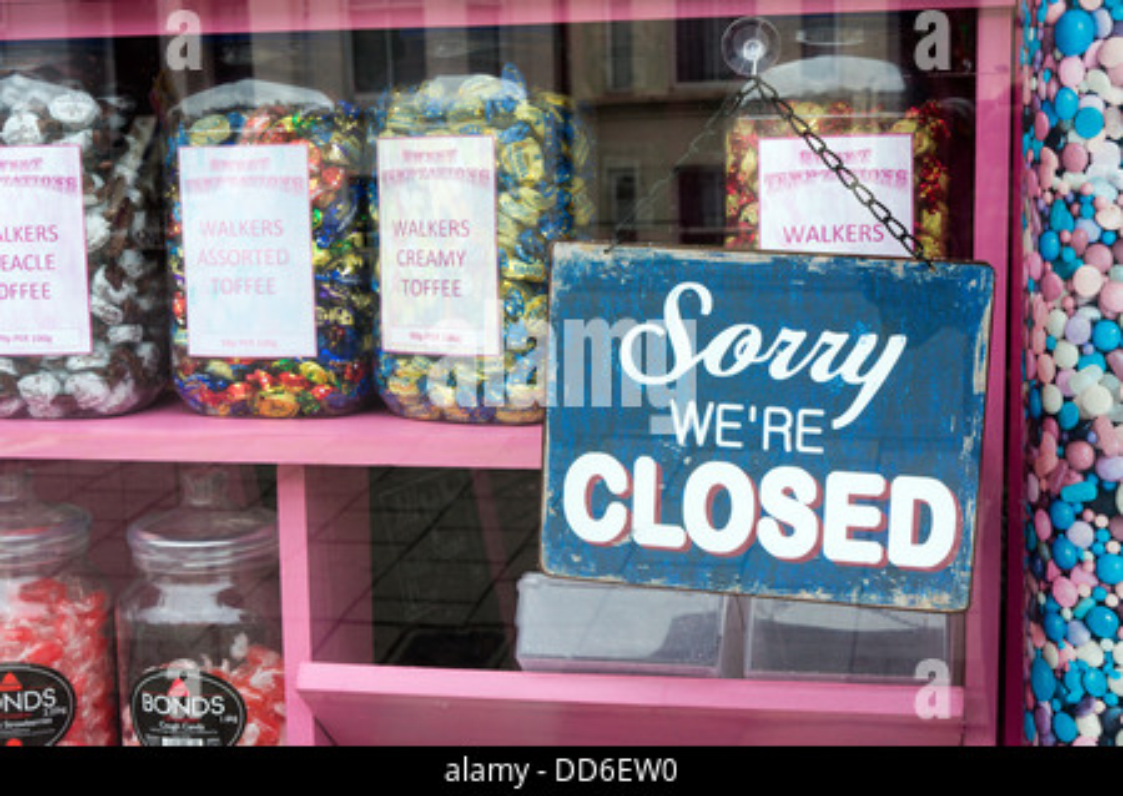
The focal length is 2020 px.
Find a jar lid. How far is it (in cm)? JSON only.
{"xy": [205, 530], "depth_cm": 161.5}
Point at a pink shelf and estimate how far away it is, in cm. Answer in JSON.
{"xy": [607, 709], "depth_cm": 152.0}
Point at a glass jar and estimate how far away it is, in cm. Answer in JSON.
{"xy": [203, 622], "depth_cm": 159.7}
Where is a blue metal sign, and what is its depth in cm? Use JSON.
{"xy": [767, 425], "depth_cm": 135.7}
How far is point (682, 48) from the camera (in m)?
1.487
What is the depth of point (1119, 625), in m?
1.360
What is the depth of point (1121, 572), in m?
1.350
